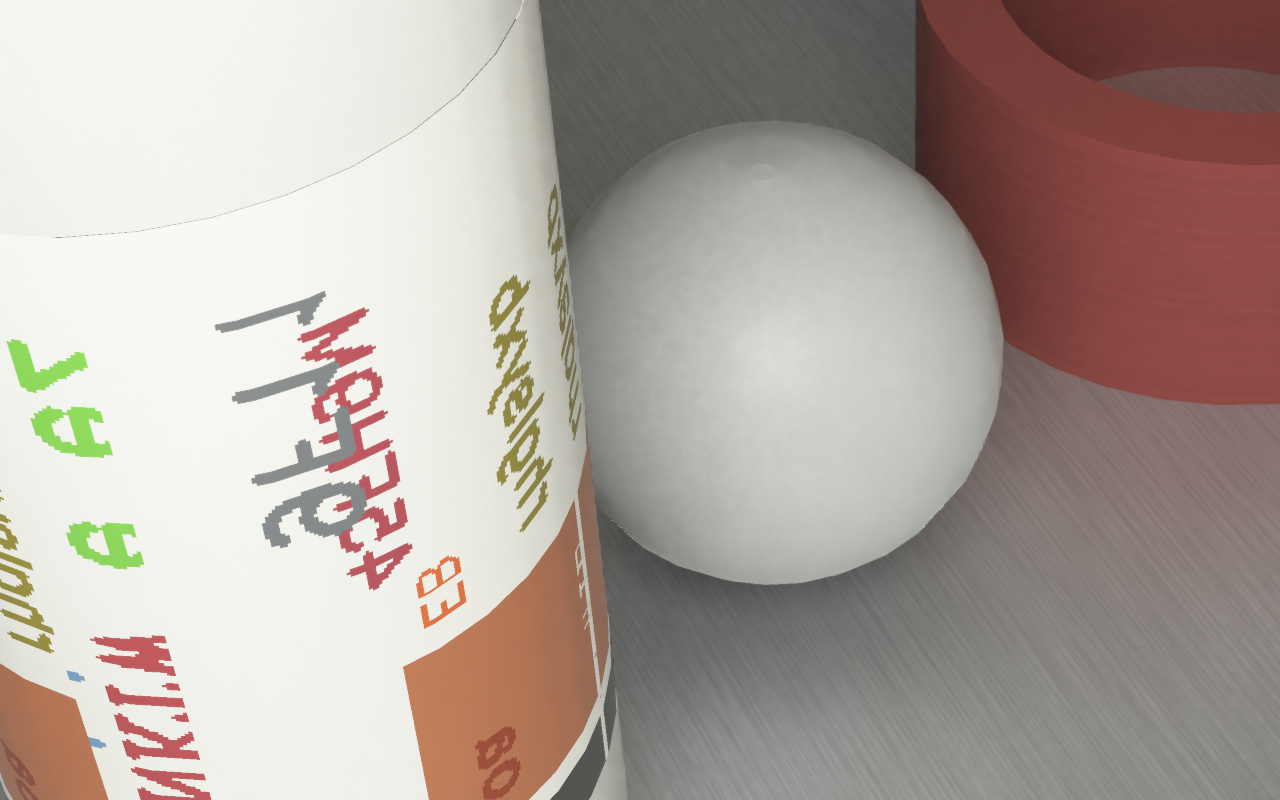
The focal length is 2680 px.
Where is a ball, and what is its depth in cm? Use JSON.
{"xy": [780, 351], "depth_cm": 35.4}
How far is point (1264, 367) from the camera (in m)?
0.415
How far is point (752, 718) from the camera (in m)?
0.382
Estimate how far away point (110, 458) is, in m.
0.251
